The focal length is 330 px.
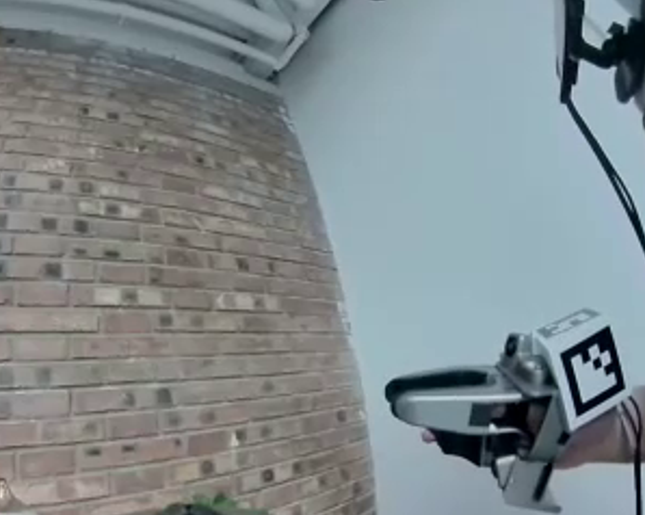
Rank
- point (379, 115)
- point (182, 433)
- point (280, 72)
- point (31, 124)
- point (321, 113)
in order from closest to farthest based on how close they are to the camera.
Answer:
point (182, 433), point (31, 124), point (379, 115), point (321, 113), point (280, 72)

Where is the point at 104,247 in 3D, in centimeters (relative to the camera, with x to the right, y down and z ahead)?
(-49.3, -4.6, 65.7)

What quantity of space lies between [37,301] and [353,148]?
1.186m

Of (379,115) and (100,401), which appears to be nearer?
(100,401)

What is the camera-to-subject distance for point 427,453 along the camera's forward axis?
36.83 inches

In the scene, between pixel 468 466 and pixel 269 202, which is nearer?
pixel 468 466

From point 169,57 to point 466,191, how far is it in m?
1.175

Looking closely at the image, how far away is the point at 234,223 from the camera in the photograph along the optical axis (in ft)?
3.270

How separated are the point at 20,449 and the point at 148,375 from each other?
31.5 cm

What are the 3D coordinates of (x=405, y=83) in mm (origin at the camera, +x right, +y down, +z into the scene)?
(322, -612, 1222)

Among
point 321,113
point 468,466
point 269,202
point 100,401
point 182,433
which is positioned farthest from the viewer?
point 321,113

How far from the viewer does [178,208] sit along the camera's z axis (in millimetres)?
867

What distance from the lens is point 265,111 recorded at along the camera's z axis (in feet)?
4.745

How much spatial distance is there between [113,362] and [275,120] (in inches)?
49.17

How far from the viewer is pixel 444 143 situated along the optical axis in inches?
43.73

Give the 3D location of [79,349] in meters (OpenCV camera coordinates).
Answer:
(-0.480, 0.172, 0.513)

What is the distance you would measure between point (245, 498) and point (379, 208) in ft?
3.284

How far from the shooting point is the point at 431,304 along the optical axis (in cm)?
105.3

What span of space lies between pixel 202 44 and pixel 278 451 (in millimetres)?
1645

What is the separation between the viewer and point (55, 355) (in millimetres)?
471

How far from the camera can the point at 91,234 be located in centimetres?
64.6

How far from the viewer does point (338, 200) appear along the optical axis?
52.51 inches
